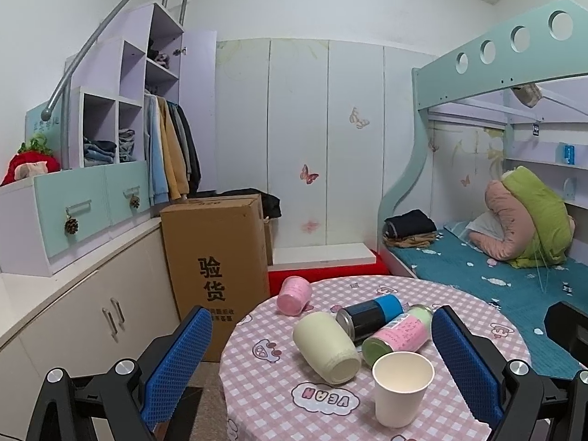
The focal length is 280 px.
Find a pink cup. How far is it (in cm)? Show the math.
Location: (294, 296)
Edges: (286, 315), (302, 277)
Size in pixels = √((302 − 286)² + (315 − 277)²) = 41 px
True size ≈ 8.8 cm
Depth = focal length × true size ÷ size in pixels = 280 × 8.8 ÷ 41 = 60.1 cm
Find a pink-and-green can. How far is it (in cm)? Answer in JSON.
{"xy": [398, 334], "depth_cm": 39.3}
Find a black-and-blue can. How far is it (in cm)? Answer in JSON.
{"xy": [370, 312], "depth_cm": 47.1}
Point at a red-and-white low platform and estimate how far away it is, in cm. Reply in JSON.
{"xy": [326, 261], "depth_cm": 168.8}
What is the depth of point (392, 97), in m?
1.792
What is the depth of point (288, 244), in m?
1.955
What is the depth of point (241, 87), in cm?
164.8
